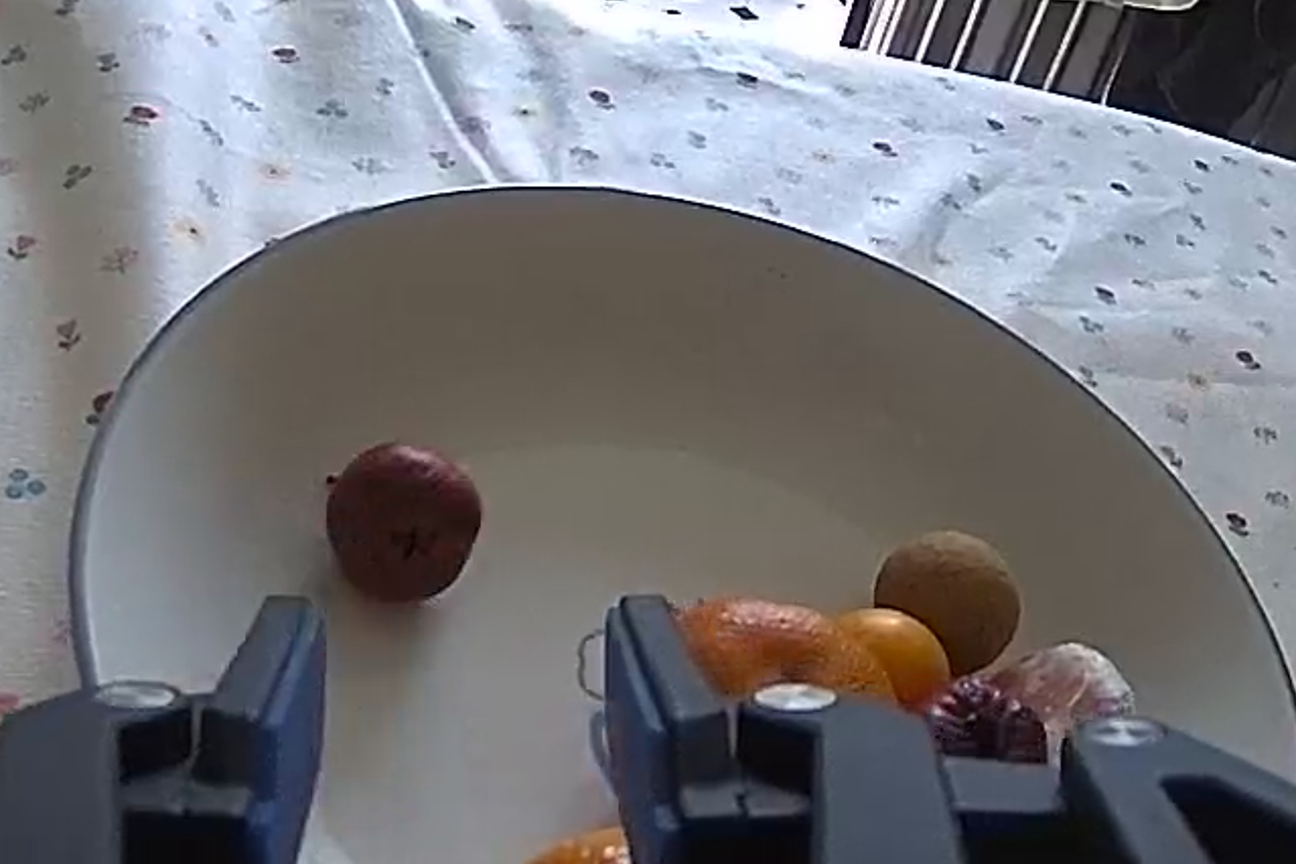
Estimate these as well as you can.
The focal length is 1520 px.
### To pick up the small brown fruit seen at <404, 510>, how wide is it across in centimeters? Number only.
2.6

### what is distance between the white bowl seen at <686, 398> and the small brown fruit seen at <404, 510>
Use centimeters. Number only.
7.5

### For the white bowl seen at <686, 398> and the small brown fruit seen at <404, 510>, whose distance to the camera is larger?
white bowl

